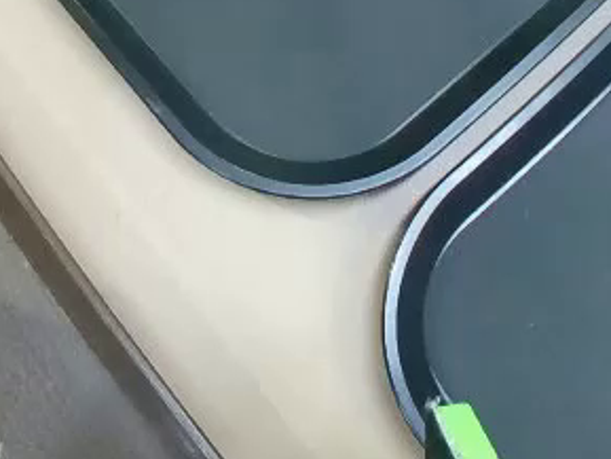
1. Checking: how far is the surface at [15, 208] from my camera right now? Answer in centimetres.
24.3 cm
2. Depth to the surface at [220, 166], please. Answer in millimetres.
243 mm
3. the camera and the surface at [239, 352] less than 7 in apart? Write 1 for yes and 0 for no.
0
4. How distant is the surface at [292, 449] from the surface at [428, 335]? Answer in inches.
2.2 in
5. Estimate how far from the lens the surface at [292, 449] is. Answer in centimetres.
23.8 cm
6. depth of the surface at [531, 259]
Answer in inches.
9.6 in
